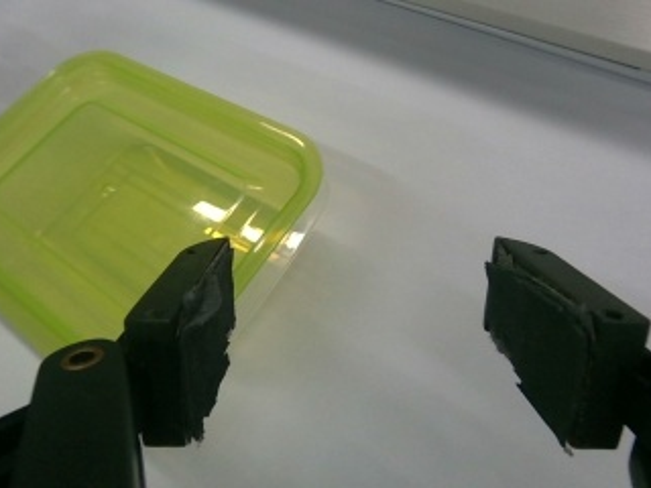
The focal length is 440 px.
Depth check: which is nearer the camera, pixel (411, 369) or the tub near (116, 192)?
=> pixel (411, 369)
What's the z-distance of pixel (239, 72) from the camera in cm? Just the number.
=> 26.1
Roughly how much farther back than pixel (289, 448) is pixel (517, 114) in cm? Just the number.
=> 5.4
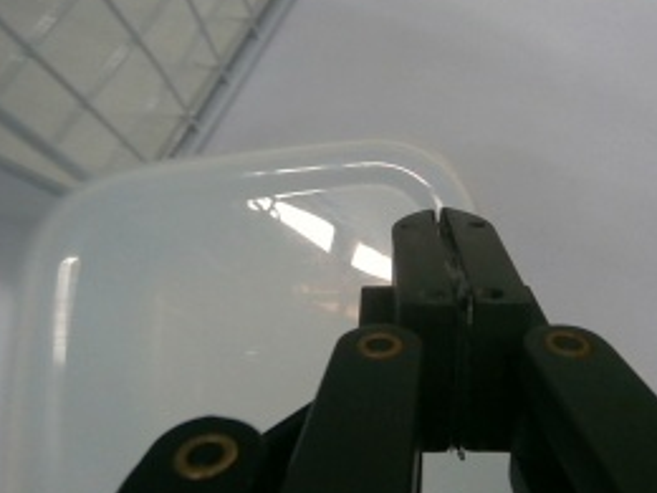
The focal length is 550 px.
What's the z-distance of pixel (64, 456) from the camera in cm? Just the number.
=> 20.7
